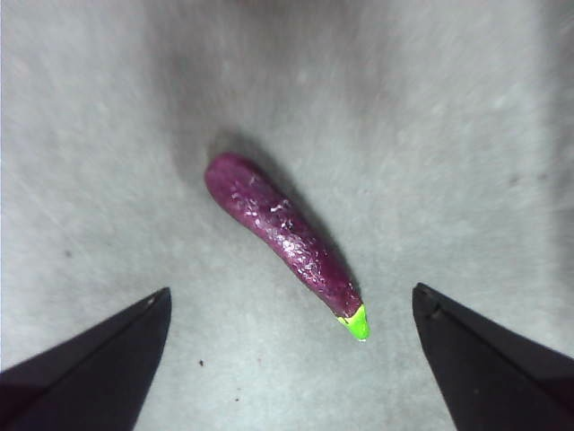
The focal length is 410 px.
What's the distance to the spot at x=239, y=35 from the camera position?
(A) 0.559 m (B) 1.054 m (C) 0.296 m
Answer: (C) 0.296 m
What distance is the spot at x=341, y=188 from the camera at?
(A) 0.070 m (B) 0.310 m (C) 0.147 m
Answer: (B) 0.310 m
0.1 m: is the eggplant at x=282, y=237 farther than that from the camera?
(A) No (B) Yes
Answer: (B) Yes
What depth would a depth sensor at the camera report for the spot at x=450, y=58?
(A) 0.313 m (B) 0.185 m
Answer: (A) 0.313 m
How far do you reckon the eggplant at x=282, y=237 is from the spot at x=27, y=42?
(A) 0.140 m (B) 0.357 m (C) 0.223 m
Answer: (C) 0.223 m
